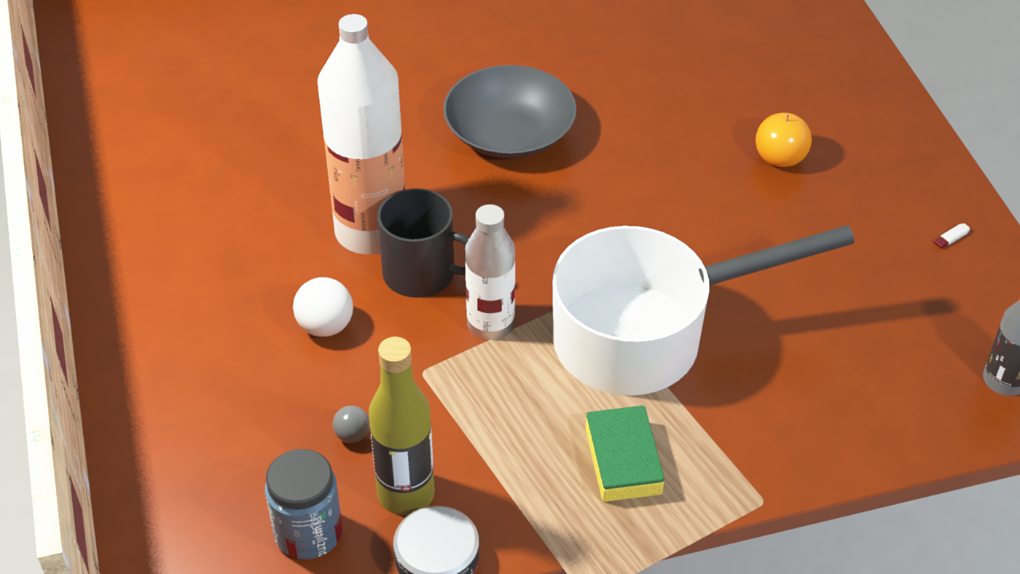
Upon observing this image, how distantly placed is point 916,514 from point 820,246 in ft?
3.61

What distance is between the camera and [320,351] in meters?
1.77

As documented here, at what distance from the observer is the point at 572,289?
5.913 feet

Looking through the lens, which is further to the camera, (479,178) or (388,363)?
(479,178)

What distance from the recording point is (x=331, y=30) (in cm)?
215.7

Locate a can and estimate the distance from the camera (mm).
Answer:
[436,543], 1560 mm

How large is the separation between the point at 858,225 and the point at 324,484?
2.499 feet

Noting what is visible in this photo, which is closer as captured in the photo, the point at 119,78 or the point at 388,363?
the point at 388,363

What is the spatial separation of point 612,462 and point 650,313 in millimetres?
236

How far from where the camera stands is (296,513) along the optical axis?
5.001 ft

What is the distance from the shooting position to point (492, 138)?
2.00m

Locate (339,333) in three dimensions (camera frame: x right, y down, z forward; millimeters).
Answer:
(-194, 53, 1790)

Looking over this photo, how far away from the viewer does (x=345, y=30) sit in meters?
1.66

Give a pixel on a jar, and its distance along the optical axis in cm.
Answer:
(303,504), 151.6 cm

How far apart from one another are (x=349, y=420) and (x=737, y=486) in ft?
1.36

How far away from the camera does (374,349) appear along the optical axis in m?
1.77

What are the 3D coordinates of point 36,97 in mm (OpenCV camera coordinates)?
(-589, -236, 1959)

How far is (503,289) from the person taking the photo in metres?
1.73

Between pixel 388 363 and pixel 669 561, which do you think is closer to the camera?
pixel 388 363
